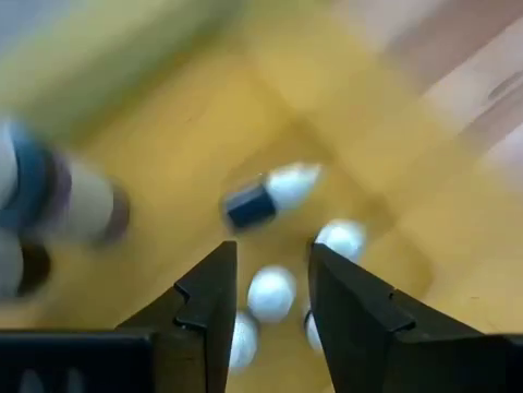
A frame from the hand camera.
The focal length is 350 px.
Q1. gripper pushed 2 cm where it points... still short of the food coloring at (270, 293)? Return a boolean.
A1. True

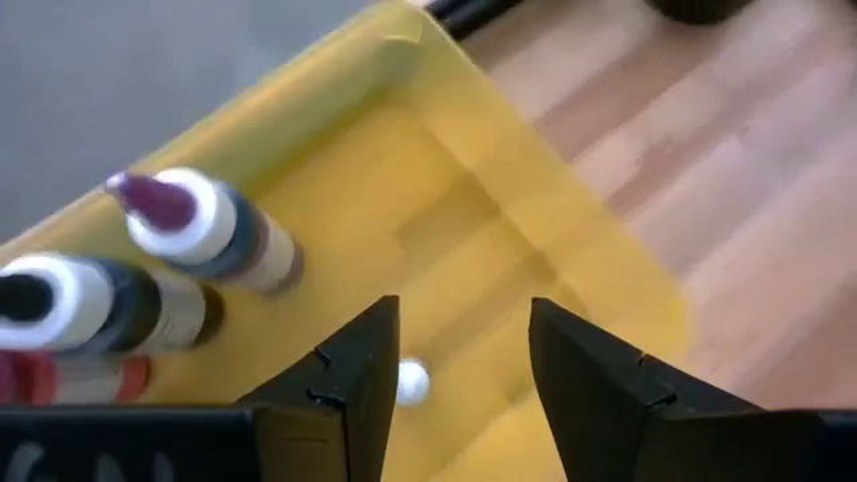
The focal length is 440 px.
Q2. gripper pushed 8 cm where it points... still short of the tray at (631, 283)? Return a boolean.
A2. True

